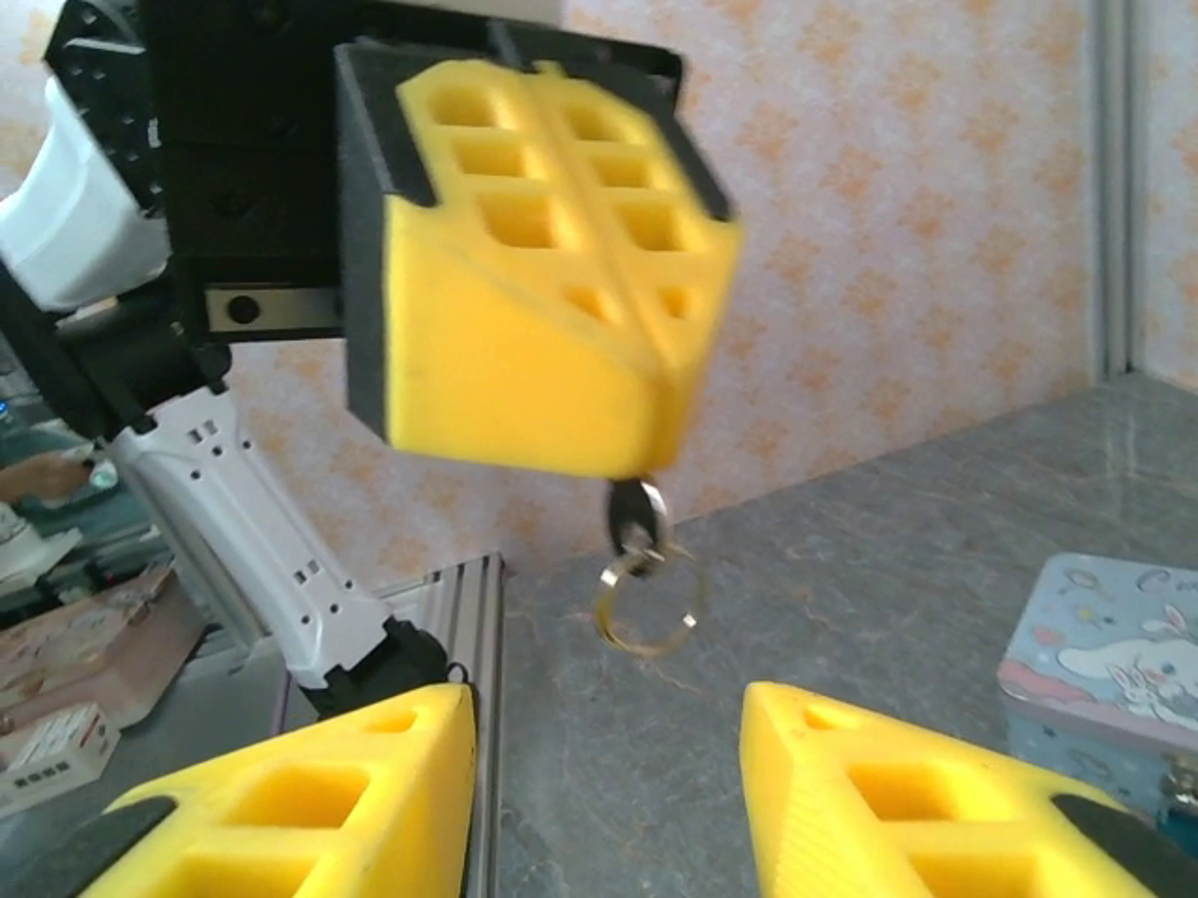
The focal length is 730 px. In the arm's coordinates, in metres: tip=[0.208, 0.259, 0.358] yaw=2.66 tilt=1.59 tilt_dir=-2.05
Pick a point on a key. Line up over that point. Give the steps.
Key: at (637, 521)
Spot straight below the gripper: below the picture
Error right in the picture ≈ 0.009 m
Error up in the picture ≈ 0.013 m
Picture right, in the arm's axes = (cos(yaw), sin(yaw)) = (cos(2.66), sin(2.66)) = (-0.886, 0.463)
Picture up, in the arm's axes = (-sin(yaw), cos(yaw)) = (-0.463, -0.886)
Move = error right × picture right + error up × picture up = 0.009 × (-0.886, 0.463) + 0.013 × (-0.463, -0.886) = (-0.014, -0.007) m
Target = tip + move = (0.208, 0.259) + (-0.014, -0.007) = (0.194, 0.252) m
Distance to move = √((-0.014)² + (-0.007)²) = 0.016 m
Already lined up (within 0.02 m)? 0.016 < 0.02, so yes
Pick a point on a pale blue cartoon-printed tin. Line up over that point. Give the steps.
Pale blue cartoon-printed tin: at (1114, 637)
Spot straight below the gripper: below the picture
Error right in the picture ≈ 0.214 m
Error up in the picture ≈ 0.249 m
Picture right, in the arm's axes = (cos(yaw), sin(yaw)) = (cos(2.66), sin(2.66)) = (-0.886, 0.463)
Picture up, in the arm's axes = (-sin(yaw), cos(yaw)) = (-0.463, -0.886)
Move = error right × picture right + error up × picture up = 0.214 × (-0.886, 0.463) + 0.249 × (-0.463, -0.886) = (-0.305, -0.122) m
Target = tip + move = (0.208, 0.259) + (-0.305, -0.122) = (-0.097, 0.137) m
Distance to move = √((-0.305)² + (-0.122)²) = 0.328 m
Already lined up (within 0.02 m)? 0.328 ≥ 0.02, so no
